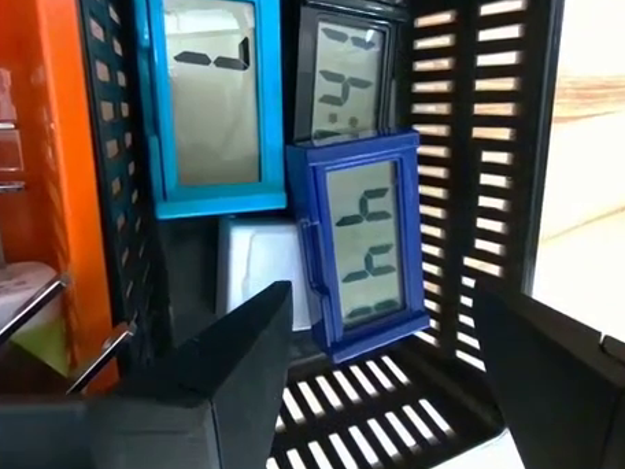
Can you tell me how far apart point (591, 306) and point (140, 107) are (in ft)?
0.817

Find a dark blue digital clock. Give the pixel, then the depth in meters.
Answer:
(357,243), 0.130 meters

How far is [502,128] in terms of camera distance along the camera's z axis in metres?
0.124

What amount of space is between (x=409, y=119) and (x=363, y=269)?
0.185 ft

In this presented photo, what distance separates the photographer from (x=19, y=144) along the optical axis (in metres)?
0.108

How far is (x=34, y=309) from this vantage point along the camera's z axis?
0.079m

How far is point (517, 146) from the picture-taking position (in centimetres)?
12.1

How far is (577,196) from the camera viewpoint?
0.698 ft

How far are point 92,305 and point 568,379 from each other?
78mm

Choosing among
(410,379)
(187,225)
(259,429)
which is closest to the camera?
(259,429)

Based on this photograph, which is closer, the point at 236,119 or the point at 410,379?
the point at 236,119

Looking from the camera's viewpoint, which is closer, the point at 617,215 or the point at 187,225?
the point at 187,225

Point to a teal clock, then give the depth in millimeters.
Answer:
(213,98), 117 millimeters

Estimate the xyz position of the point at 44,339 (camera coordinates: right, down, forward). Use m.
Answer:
(-0.048, 0.019, 0.085)

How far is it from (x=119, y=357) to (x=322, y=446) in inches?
3.09

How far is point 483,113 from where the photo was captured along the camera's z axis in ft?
0.422

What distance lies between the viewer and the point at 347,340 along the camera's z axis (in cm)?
13.2

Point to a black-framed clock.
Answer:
[341, 69]

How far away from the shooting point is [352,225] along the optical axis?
127 millimetres

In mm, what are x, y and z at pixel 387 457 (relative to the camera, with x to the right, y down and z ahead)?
(22, 66, 131)
